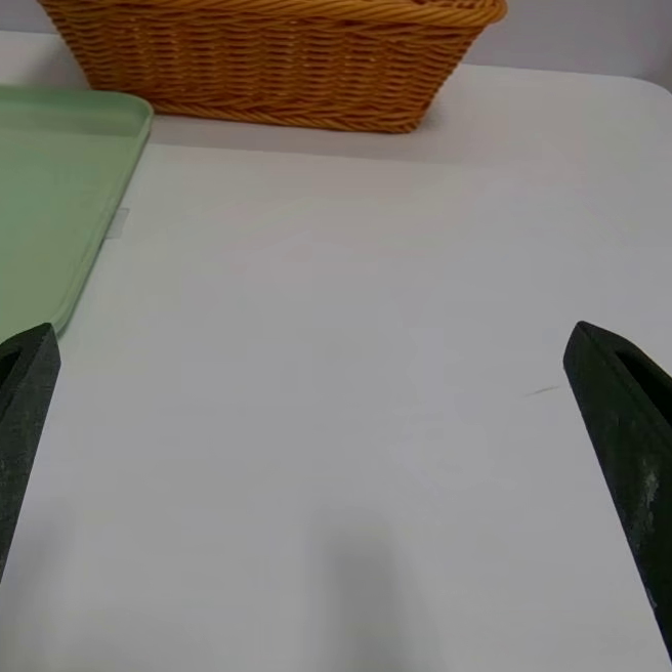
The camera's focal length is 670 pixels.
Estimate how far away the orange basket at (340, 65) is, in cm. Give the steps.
Physical size ≈ 24.0 cm
Opposite edges: (81, 66), (456, 66)
Apparent size = 456 - 81 = 375 px
Distance from the camera = focal length × physical size / apparent size = 670 × 24.0 / 375 = 42.9 cm
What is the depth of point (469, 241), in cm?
35.5
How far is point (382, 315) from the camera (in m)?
0.304
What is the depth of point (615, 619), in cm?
20.0
